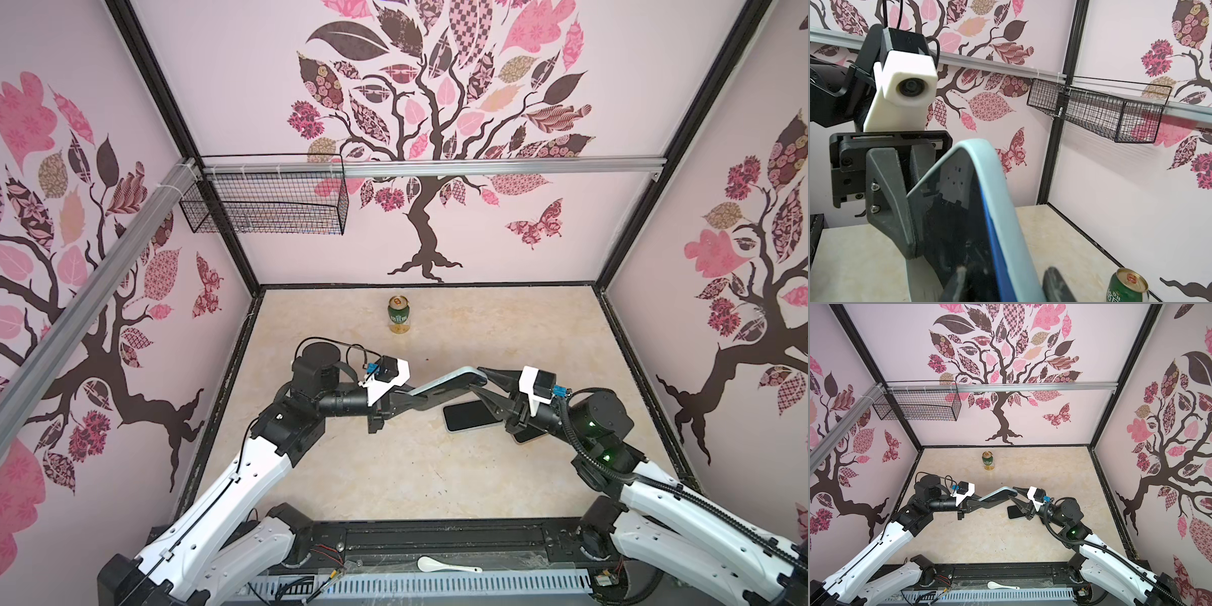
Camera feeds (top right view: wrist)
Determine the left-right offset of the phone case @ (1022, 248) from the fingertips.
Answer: Right: 0.7 cm.
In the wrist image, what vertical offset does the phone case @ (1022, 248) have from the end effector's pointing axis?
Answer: Up: 2.4 cm.
